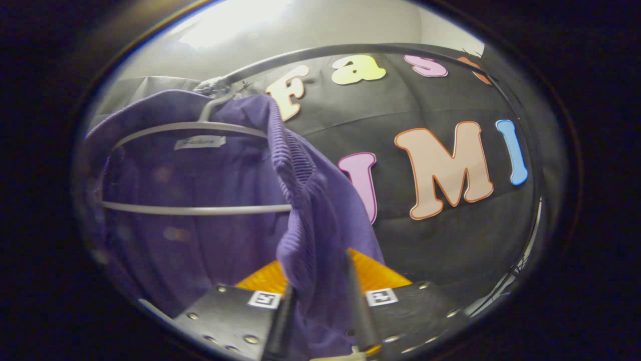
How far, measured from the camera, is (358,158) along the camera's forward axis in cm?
46.9

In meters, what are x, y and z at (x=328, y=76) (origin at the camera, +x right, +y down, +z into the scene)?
(0.029, -0.518, 0.541)

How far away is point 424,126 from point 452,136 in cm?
10.4

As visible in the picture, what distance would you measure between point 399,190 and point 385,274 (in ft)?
1.28

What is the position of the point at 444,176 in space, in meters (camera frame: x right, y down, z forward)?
(0.364, -0.026, 0.373)

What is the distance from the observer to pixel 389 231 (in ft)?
1.48

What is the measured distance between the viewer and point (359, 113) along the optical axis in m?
0.48

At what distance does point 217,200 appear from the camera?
0.15 metres

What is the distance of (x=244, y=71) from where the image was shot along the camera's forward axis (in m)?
0.54

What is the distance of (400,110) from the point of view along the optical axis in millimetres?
428

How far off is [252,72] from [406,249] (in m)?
1.08

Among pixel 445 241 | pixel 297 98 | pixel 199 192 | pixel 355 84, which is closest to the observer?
pixel 199 192

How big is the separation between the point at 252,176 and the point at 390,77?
0.63m

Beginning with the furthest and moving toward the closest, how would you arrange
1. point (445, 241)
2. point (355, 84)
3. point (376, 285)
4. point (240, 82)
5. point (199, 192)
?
point (240, 82), point (355, 84), point (445, 241), point (199, 192), point (376, 285)

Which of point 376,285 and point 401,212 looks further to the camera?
point 401,212

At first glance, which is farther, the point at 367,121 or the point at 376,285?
the point at 367,121

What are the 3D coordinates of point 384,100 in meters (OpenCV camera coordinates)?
(0.215, -0.328, 0.451)

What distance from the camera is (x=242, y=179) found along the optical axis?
0.16 meters

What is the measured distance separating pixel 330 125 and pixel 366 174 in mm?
228

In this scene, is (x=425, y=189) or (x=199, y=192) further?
(x=425, y=189)

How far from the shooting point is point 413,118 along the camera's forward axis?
0.41 meters

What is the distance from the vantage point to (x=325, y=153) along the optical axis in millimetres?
518

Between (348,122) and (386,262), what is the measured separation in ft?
1.80
